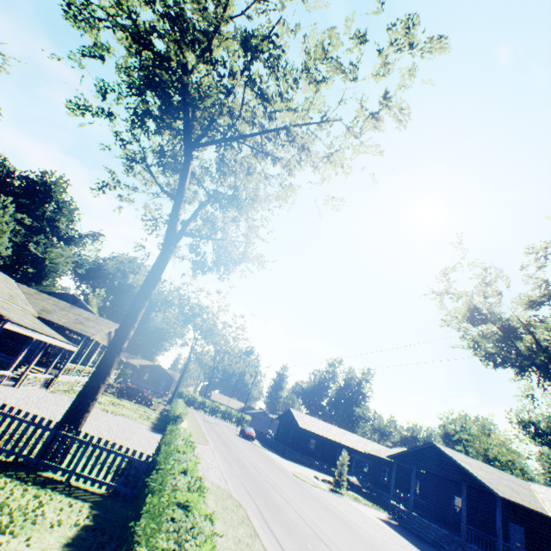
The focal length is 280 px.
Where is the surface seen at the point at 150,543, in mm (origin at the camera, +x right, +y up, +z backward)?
(-1667, -3569, -3666)

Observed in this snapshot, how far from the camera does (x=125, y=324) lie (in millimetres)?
10625

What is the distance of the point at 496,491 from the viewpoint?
1823 cm

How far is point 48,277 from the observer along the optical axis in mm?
50000

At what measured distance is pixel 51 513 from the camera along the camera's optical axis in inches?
257

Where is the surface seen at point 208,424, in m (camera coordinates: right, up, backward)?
(-10.67, -23.75, -44.06)

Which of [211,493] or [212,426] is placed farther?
[212,426]

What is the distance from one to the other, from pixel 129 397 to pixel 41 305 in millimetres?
14715

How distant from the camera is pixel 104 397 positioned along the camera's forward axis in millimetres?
28375

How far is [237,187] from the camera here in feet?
54.5

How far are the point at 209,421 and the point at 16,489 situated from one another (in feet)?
156

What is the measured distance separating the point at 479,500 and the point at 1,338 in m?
41.1

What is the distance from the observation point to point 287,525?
474 inches

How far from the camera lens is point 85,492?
8094 millimetres

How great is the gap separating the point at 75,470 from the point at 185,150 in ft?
41.7

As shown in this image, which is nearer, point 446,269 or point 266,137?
point 266,137

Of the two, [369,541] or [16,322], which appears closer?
[16,322]

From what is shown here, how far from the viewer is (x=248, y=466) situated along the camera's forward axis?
71.8ft

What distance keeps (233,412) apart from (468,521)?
56061 mm

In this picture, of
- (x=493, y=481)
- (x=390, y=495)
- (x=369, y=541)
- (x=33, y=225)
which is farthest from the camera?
(x=33, y=225)

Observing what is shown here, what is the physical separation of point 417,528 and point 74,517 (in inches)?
980

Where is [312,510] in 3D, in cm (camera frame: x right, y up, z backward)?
(219, -1376, -1609)

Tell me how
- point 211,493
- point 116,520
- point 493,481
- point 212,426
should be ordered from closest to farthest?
point 116,520
point 211,493
point 493,481
point 212,426
